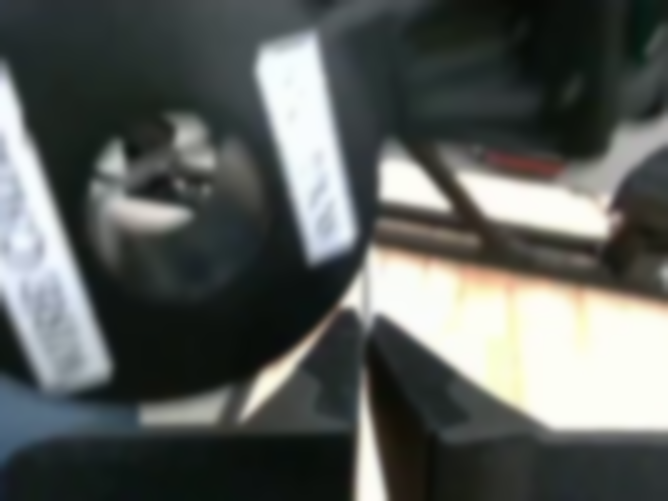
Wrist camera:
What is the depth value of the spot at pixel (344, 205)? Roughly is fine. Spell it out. seven centimetres
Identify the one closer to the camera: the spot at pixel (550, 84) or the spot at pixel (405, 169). the spot at pixel (550, 84)
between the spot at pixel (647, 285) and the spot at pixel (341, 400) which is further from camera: the spot at pixel (647, 285)
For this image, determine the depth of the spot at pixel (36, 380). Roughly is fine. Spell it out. six centimetres
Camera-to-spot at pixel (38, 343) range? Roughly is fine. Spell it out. six centimetres
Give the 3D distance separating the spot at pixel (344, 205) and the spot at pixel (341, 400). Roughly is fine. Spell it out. three centimetres
